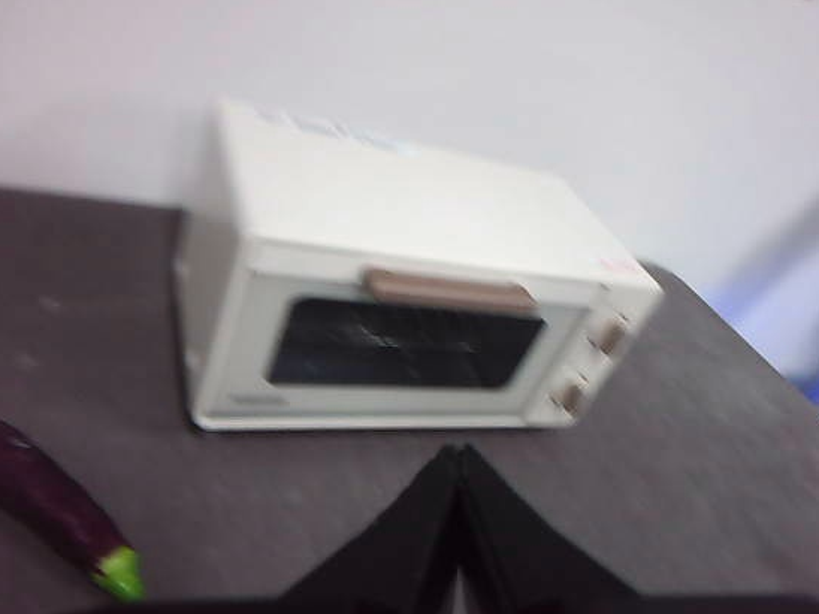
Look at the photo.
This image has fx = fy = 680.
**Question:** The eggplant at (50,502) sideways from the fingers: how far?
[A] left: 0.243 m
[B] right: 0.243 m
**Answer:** [A]

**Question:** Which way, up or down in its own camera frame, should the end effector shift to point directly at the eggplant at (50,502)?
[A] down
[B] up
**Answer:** [A]

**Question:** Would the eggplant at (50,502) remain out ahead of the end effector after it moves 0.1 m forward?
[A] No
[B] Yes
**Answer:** [B]

